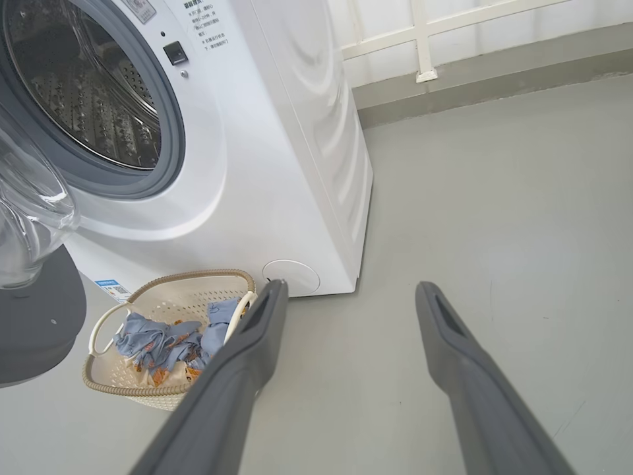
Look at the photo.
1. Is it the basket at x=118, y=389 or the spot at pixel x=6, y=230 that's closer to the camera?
spot at pixel x=6, y=230
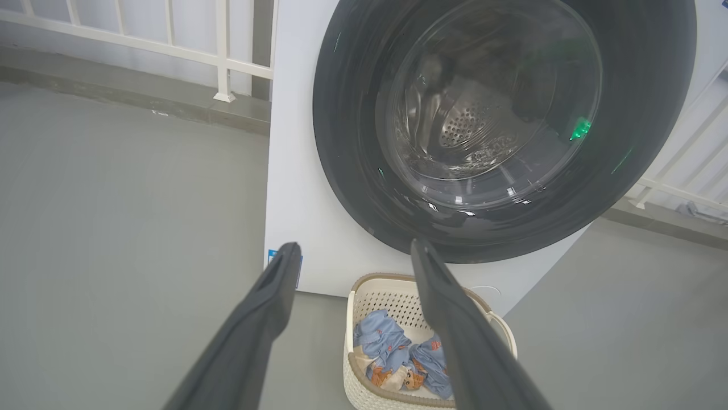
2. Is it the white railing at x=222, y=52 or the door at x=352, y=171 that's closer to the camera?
door
